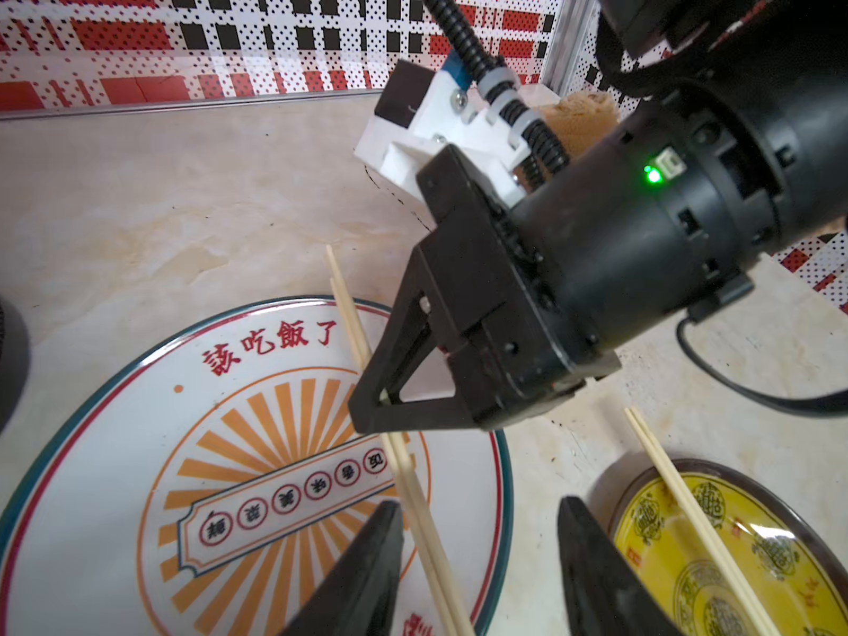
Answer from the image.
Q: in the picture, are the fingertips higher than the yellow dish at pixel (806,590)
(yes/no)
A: Yes
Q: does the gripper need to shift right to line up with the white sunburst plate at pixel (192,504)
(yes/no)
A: No
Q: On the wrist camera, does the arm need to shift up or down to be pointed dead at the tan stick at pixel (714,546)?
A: Down
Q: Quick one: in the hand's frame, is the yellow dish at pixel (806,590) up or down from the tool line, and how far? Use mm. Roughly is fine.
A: Down: 126 millimeters
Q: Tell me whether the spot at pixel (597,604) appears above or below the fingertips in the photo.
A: Below
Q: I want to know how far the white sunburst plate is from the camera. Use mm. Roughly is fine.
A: 162 millimeters
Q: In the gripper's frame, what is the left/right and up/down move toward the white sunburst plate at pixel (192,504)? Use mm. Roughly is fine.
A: Left: 130 millimeters, down: 57 millimeters
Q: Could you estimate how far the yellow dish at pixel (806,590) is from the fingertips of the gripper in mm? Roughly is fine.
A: 224 millimeters
